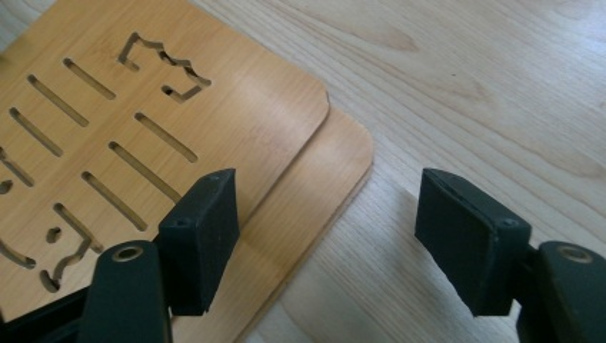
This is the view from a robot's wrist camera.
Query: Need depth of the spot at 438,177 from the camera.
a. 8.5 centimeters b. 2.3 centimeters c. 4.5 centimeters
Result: a. 8.5 centimeters
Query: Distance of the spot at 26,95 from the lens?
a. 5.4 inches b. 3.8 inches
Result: a. 5.4 inches
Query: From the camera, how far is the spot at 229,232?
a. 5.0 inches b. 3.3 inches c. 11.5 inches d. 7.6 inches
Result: b. 3.3 inches
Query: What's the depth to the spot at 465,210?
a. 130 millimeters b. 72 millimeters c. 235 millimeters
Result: b. 72 millimeters
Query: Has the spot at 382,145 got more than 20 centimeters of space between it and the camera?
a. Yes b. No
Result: b. No
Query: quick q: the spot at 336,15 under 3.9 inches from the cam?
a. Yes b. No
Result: b. No
